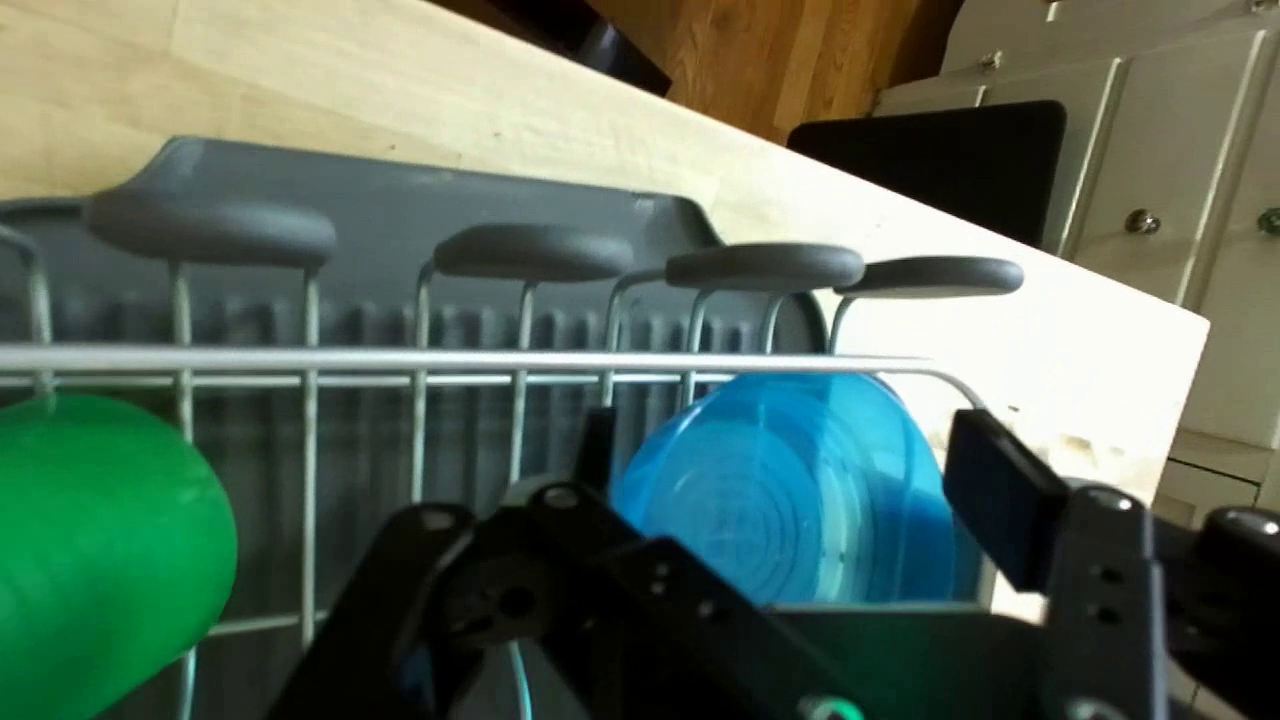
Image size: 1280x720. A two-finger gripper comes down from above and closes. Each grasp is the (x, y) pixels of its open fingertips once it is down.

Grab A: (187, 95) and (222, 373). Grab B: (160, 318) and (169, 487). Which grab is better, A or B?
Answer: A

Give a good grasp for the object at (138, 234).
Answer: [[224, 152], [226, 322]]

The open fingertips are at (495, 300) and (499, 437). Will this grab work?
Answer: No

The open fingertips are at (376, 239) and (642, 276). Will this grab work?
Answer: Yes

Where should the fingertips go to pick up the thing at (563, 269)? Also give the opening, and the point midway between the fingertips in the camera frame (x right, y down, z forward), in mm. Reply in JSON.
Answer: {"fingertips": [[520, 188], [520, 328]], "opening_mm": 32, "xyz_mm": [-29, -24, 172]}

